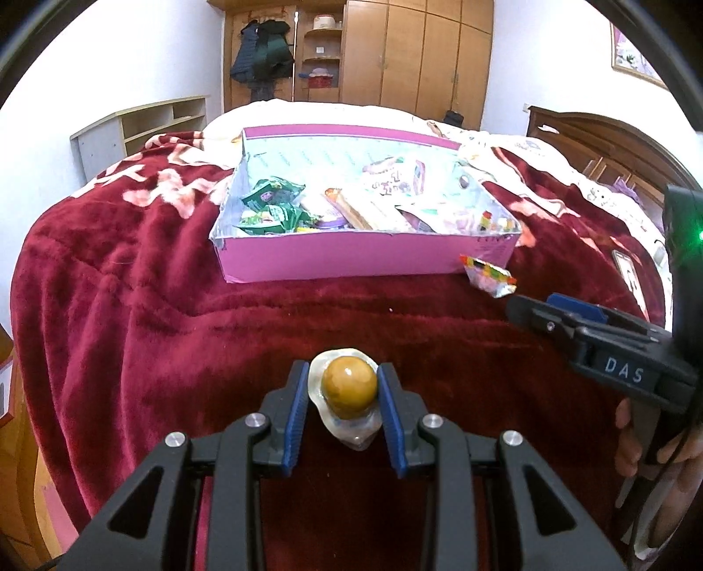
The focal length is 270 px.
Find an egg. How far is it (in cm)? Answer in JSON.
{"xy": [350, 385], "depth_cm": 10.6}
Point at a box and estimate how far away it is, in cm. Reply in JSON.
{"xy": [325, 155], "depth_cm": 28.9}
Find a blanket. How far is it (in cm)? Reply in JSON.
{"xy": [135, 341], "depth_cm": 13.8}
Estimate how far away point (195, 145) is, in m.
0.491
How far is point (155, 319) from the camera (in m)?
0.155
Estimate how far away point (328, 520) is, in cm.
9.3
